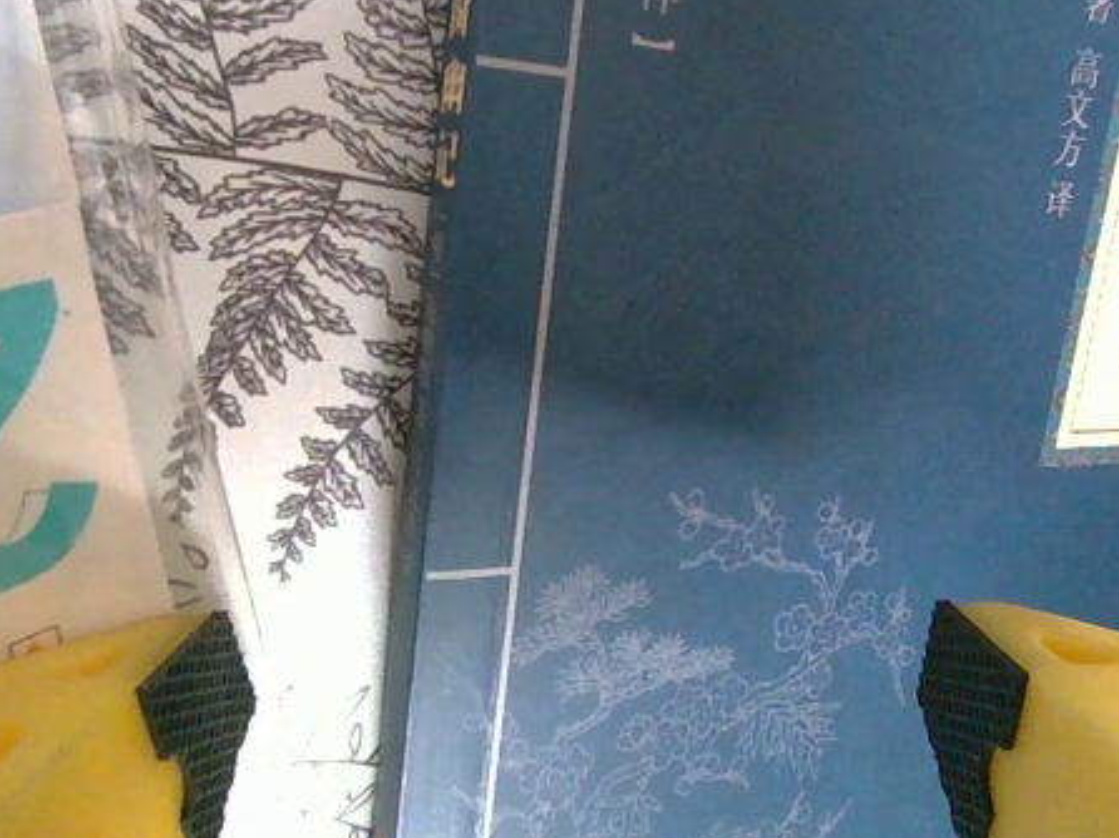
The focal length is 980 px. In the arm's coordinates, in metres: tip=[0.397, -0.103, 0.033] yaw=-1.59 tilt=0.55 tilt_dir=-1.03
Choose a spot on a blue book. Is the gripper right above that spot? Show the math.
Blue book: at (809, 319)
Where the gripper would land: (548, 614)
Offset right in the picture ≈ 0.031 m
Offset up in the picture ≈ 0.028 m
Picture right, in the arm's axes = (cos(yaw), sin(yaw)) = (cos(-1.59), sin(-1.59)) = (-0.019, -1.000)
Picture up, in the arm's axes = (-sin(yaw), cos(yaw)) = (1.000, -0.019)
Move = offset right * picture right + offset up * picture up = 0.031 * (-0.019, -1.000) + 0.028 * (1.000, -0.019) = (0.027, -0.032) m
New position = tip + move = (0.397, -0.103) + (0.027, -0.032) = (0.424, -0.135) m
Length of the move = sqrt(0.027^2 + (-0.032)^2) = 0.042 m
Lined up (within 0.02 m)? 0.042 >= 0.02, so no
